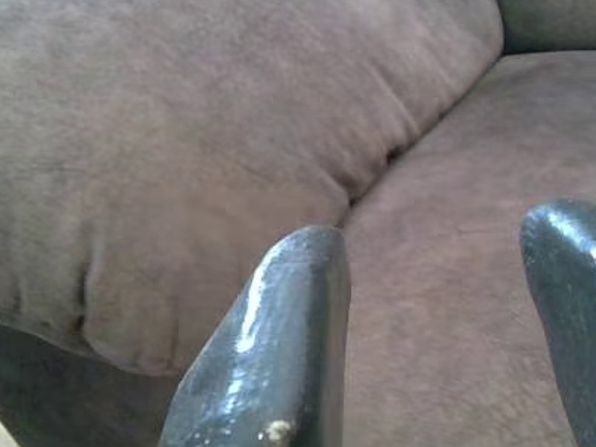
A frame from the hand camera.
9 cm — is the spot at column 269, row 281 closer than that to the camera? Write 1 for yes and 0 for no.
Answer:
1
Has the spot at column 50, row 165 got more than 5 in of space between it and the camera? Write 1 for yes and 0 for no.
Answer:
1
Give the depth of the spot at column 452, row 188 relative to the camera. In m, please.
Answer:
0.328 m, roughly.
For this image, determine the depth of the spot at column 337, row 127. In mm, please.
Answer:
The depth is 315 mm.
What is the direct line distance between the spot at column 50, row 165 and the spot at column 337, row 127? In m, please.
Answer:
Close to 0.145 m.
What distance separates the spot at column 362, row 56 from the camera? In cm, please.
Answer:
It's 35.7 cm away.
